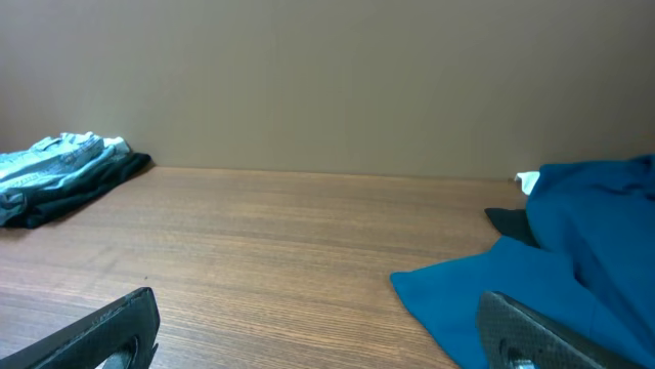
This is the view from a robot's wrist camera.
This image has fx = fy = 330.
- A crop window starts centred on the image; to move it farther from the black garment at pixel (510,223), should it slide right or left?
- left
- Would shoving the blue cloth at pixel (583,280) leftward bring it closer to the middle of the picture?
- yes
